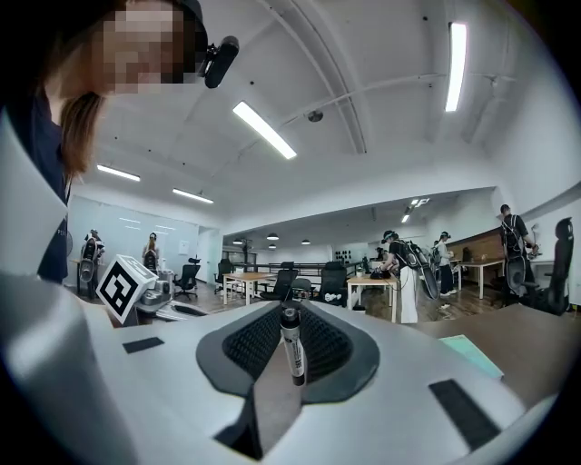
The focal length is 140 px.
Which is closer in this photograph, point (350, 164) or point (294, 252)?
point (350, 164)

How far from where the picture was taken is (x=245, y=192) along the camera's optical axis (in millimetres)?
4708

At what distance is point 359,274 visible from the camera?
2432mm

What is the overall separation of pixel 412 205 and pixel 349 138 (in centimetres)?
333.7

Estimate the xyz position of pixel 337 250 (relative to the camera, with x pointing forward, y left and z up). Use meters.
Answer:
(5.058, -1.723, -0.646)

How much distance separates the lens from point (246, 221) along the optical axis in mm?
4459

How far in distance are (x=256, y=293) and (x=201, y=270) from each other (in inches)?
128.18

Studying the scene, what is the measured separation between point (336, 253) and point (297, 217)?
8.544ft

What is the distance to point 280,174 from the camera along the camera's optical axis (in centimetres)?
382.1

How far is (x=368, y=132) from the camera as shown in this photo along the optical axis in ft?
6.960

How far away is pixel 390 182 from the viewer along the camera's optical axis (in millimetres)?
2221

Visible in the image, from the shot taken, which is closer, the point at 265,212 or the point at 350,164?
the point at 350,164

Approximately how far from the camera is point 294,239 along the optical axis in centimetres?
521.7

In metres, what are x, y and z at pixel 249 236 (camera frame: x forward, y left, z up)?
(5.405, 1.723, -0.136)

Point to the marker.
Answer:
[290, 346]

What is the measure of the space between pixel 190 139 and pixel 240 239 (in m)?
3.910

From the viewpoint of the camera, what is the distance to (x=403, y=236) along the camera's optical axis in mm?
4519

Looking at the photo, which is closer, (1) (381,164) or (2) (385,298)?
(1) (381,164)
